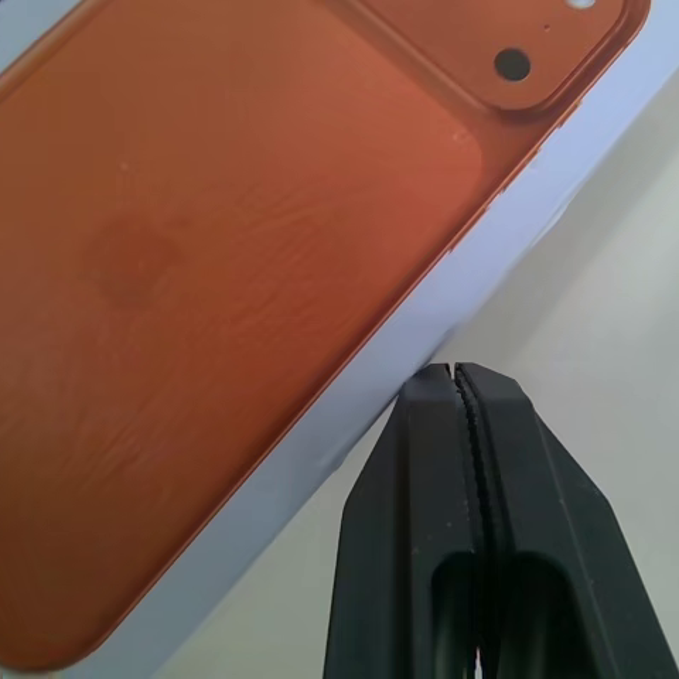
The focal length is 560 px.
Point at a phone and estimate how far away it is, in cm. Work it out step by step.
Position in the image: (207, 190)
Endpoints: (16, 62), (350, 359)
Span in pixels = √((350 - 16)² + (359 - 62)²) = 447 px
True span ≈ 7.7 cm
Distance = focal length · true span / span in pixels = 560 · 7.7 / 447 = 9.6 cm
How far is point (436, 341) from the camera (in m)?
0.093
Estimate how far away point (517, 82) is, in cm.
10.1
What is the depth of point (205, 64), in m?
0.098
